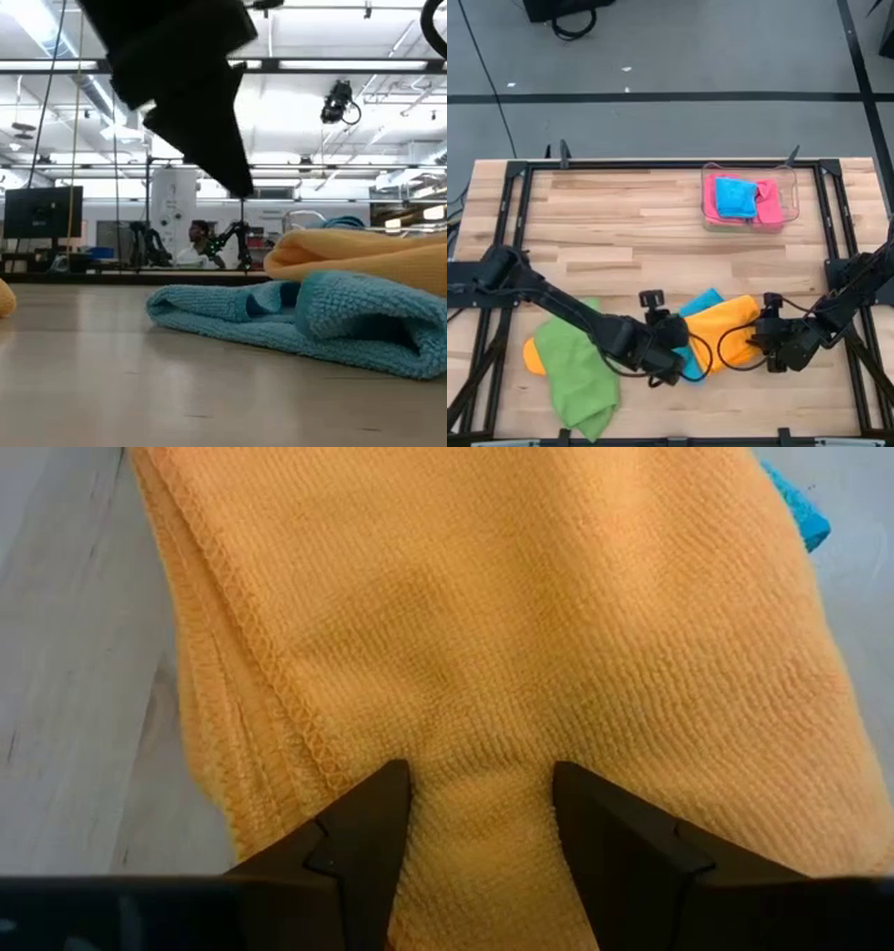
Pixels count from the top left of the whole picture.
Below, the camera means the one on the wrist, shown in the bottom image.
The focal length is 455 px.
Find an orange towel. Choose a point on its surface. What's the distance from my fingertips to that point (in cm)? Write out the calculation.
Where the fingertips would meet: pixel (488, 779), depth ≈ 10.9 cm
Orange towel: pixel (481, 790), depth ≈ 10.0 cm
Ahead = object depth − fingertip depth = 10.0 − 10.9 = -0.9 cm
Right of the fingertips ≈ -0.3 cm
Down from the fingertips ≈ 0.1 cm
Straight-line distance = √(ahead² + right² + down²) = √((-0.9)² + (-0.3)² + 0.1²) = 1.0 cm
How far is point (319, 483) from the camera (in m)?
0.119
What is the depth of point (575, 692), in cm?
10.3
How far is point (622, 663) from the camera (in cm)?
10.0
